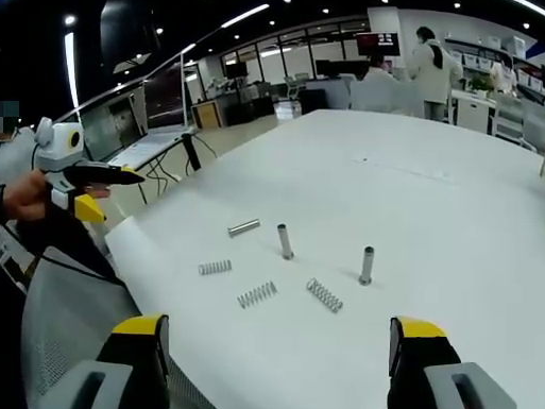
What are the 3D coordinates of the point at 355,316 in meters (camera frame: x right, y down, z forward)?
(0.095, 0.126, 0.222)

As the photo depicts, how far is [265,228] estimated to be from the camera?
392 millimetres

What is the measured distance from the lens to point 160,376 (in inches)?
2.38

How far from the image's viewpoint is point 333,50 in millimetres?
4739

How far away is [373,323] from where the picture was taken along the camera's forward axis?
0.208 metres

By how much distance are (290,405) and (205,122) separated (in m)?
5.789

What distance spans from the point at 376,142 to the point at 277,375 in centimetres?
67.1

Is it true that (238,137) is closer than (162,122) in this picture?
No

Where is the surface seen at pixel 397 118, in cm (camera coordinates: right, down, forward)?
(57.1, -40.8, 86.8)

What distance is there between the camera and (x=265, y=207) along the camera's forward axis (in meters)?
0.448

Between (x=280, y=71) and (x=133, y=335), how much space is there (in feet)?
21.499

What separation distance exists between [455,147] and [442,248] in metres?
0.513

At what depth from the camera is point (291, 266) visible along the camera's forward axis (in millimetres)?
308

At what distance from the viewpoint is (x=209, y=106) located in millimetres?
4932

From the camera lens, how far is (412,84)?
3.399 ft

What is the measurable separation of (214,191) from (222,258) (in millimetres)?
254

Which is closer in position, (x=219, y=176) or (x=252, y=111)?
(x=219, y=176)

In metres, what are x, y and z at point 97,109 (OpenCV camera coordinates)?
(-4.762, -2.712, 4.360)

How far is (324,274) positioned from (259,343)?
4.88 inches

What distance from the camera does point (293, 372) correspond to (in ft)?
0.598

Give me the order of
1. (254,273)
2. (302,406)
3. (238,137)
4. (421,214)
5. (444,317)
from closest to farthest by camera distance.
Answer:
(302,406) < (444,317) < (254,273) < (421,214) < (238,137)

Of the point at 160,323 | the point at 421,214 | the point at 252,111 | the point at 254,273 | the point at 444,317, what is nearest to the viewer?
the point at 160,323

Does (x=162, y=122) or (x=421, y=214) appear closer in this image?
(x=421, y=214)
